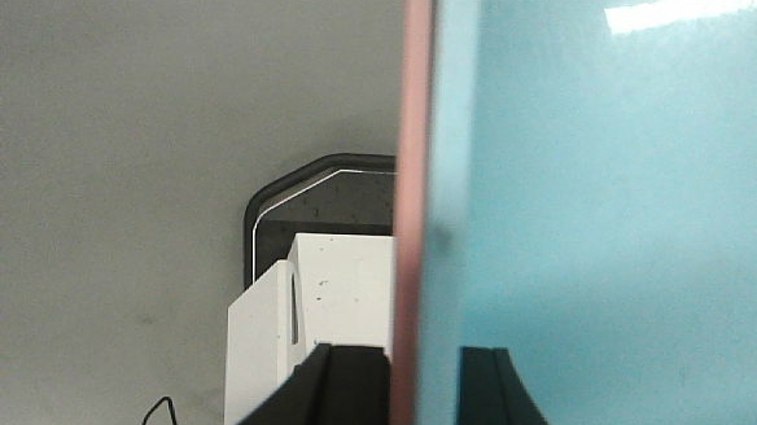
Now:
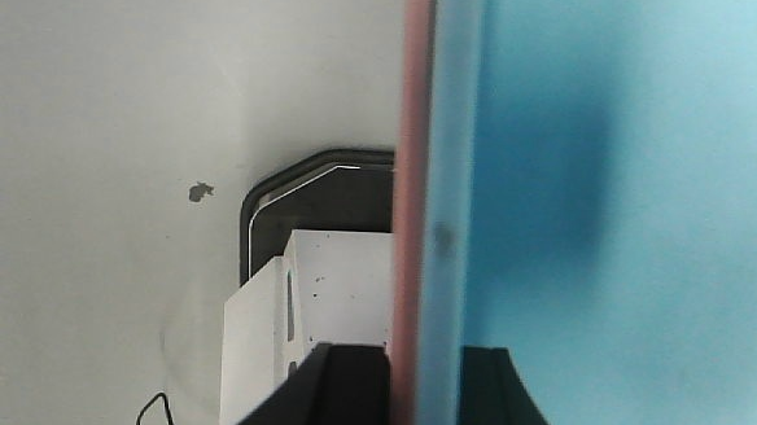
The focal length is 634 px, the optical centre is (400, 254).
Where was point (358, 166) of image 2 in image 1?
[360, 170]
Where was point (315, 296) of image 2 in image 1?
[319, 299]
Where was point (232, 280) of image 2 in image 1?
[236, 285]
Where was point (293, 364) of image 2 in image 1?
[297, 366]
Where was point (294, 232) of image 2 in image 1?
[298, 236]
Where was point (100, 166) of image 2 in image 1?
[105, 170]
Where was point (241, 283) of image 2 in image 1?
[245, 287]
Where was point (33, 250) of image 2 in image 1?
[38, 255]
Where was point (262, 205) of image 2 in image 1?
[265, 210]
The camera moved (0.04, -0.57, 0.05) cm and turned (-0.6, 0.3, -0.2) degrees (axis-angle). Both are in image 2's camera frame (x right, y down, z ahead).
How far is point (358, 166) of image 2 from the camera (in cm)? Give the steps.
In image 1: (360, 170)
Lens distortion: small
Corrected for the turn = (360, 170) rotated by (0.6, -0.3, 0.2) degrees = (357, 163)
Disparity in y = 163 - 166 = -3 px, too small to triangulate
Estimated depth ≈ 89.6 cm
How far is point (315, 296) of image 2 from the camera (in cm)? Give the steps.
In image 1: (319, 299)
Lens distortion: small
Corrected for the turn = (319, 299) rotated by (0.6, -0.3, 0.2) degrees = (316, 292)
Disparity in y = 292 - 296 = -4 px, too small to triangulate
Estimated depth ≈ 76.3 cm
